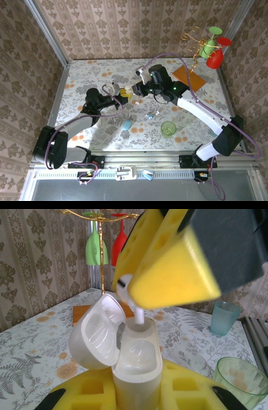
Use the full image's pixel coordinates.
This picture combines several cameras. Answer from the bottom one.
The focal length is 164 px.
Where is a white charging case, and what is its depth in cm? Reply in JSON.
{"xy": [135, 355], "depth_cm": 7.1}
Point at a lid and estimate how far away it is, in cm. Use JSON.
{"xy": [98, 334], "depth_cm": 6.8}
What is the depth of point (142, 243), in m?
0.101
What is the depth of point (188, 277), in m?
0.067
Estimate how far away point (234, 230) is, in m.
0.068
